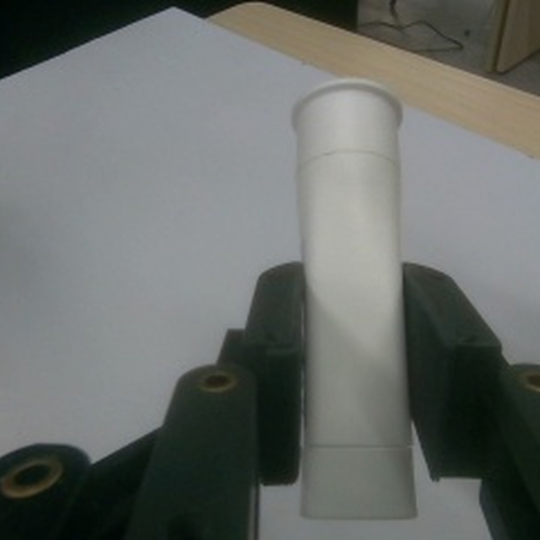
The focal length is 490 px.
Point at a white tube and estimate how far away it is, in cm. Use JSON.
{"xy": [356, 466], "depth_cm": 8.4}
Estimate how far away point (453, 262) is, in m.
0.244
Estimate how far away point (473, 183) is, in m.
0.281
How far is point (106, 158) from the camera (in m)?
0.333
